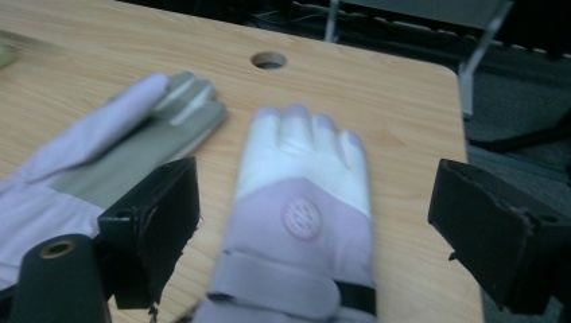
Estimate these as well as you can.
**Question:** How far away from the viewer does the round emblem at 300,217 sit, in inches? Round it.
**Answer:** 8 in

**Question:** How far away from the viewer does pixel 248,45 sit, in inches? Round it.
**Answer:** 17 in

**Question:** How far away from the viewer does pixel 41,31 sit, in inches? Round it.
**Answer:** 17 in

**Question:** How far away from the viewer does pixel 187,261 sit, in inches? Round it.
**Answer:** 8 in

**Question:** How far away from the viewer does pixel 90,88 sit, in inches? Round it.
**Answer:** 14 in

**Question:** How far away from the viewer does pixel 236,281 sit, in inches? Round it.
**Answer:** 7 in

